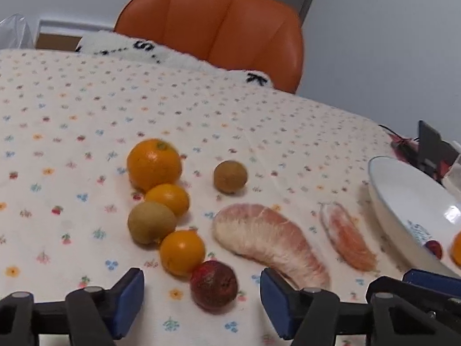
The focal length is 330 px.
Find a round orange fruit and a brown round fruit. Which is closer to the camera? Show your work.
Round orange fruit: at (154, 163), depth: about 21.4 cm
Brown round fruit: at (230, 173), depth: about 25.0 cm
Comparison: 21.4 < 25.0
Answer: round orange fruit
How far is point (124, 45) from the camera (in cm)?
68.6
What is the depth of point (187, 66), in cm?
71.4
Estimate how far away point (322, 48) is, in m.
1.49
